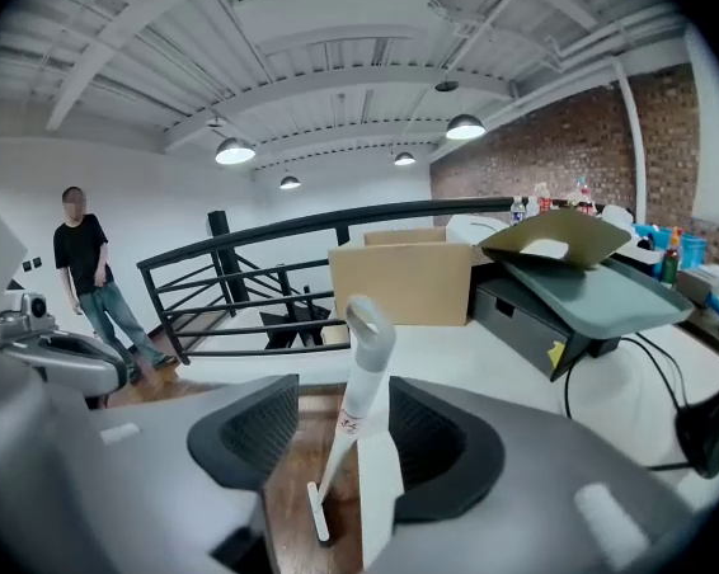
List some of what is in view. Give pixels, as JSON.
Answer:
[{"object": "person", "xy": [87, 280]}]

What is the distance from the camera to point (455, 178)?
4.41 metres

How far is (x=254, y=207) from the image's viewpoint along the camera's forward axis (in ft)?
16.79

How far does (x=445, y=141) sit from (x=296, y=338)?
21.416 feet

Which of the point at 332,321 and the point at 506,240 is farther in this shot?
the point at 332,321

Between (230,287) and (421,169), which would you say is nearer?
(230,287)

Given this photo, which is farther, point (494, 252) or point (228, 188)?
point (228, 188)

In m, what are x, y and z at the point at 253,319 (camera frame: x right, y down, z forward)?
(-1.354, 0.425, 2.231)

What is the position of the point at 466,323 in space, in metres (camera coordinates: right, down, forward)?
(0.180, 0.060, 0.300)

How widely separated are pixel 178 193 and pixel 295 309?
10.945ft

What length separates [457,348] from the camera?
25.0 cm

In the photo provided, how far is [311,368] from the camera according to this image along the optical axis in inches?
44.67

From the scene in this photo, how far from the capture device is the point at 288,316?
12.522 ft

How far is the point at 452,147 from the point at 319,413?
5838mm

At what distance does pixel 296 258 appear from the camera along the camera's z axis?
5.98 meters

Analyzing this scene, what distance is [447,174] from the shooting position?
15.459ft

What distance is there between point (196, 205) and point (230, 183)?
1.55m

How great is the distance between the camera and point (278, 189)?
5363 millimetres
